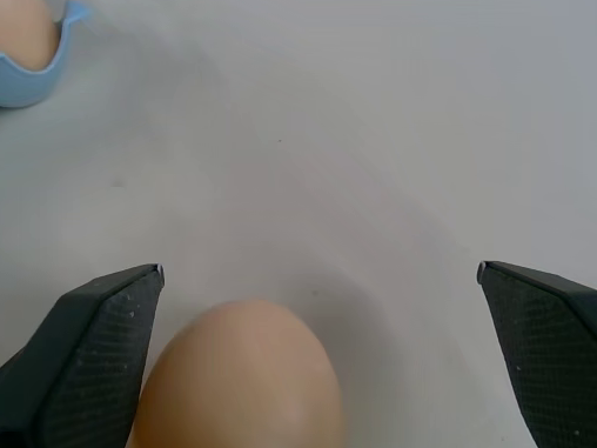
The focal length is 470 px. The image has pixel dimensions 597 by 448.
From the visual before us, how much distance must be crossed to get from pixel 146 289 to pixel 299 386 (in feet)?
0.12

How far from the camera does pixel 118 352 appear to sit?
0.248ft

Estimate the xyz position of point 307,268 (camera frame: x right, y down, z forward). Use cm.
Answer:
(0.3, 1.3, 13.8)

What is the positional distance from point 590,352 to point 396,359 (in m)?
0.06

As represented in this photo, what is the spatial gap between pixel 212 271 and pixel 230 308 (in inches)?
1.64

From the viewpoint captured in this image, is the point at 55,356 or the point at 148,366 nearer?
the point at 55,356

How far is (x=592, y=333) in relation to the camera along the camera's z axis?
65 millimetres

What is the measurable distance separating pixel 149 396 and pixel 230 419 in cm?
1.8

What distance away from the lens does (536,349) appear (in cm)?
7.7

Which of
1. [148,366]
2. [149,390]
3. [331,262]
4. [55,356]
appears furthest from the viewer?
[331,262]

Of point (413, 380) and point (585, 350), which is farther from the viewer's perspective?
point (413, 380)

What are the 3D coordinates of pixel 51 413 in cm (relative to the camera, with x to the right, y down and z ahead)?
(-3.1, 2.3, 5.6)

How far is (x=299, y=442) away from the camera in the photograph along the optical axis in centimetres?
8.2

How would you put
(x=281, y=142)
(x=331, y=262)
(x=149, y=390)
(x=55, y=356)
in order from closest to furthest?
(x=55, y=356) → (x=149, y=390) → (x=331, y=262) → (x=281, y=142)

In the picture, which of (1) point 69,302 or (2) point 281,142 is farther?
(2) point 281,142

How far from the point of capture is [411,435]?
0.10m

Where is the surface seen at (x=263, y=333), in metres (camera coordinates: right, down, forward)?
(-0.007, 0.022, 0.093)

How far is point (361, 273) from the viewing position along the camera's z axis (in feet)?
0.45

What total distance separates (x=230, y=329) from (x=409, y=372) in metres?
0.05

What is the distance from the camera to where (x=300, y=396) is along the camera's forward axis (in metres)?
0.09

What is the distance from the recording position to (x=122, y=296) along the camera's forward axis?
0.08 meters

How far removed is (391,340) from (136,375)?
6.7 centimetres

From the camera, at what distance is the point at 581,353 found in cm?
6.6
